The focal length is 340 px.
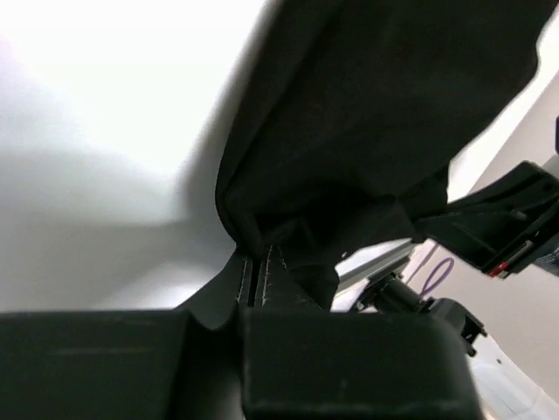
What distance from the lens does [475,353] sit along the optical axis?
44.7cm

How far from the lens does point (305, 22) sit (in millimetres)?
120

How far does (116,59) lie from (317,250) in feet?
0.448

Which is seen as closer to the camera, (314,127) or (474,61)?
(314,127)

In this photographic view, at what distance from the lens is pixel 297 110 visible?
144 millimetres

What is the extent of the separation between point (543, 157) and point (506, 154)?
5.7 centimetres

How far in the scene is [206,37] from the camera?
10.1 centimetres

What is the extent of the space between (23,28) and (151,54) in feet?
0.096

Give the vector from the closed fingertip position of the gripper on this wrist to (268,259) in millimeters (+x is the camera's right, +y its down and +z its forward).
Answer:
(4, -1, -29)

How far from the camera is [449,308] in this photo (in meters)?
0.482

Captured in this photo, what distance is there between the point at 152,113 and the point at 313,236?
0.113 m

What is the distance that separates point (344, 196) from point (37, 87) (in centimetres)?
15.6

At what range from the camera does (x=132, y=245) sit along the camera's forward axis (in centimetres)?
13.1

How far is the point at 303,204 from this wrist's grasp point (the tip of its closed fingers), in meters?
0.044

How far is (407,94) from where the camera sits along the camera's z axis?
0.185 m

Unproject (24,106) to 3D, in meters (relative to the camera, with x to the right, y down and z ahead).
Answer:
(-0.059, -0.025, 0.080)

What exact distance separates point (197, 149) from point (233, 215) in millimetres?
31

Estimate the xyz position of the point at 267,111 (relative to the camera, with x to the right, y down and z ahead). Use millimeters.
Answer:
(-2, -39, 132)

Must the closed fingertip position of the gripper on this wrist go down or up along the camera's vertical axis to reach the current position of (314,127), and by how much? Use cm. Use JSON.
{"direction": "up", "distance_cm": 5.5}

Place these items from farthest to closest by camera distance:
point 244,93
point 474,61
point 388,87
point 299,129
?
point 474,61 → point 388,87 → point 299,129 → point 244,93

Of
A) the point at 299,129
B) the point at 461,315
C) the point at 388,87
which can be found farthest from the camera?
the point at 461,315

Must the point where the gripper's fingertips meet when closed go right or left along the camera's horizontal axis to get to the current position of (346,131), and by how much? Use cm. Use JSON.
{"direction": "right", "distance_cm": 4.2}

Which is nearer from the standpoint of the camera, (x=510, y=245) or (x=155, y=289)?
(x=155, y=289)

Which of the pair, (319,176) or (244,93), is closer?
(244,93)

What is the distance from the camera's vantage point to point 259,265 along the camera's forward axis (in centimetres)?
11.4

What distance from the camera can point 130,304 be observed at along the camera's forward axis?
0.497 ft

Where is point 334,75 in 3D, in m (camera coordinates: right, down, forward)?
(0.026, -0.059, 0.146)
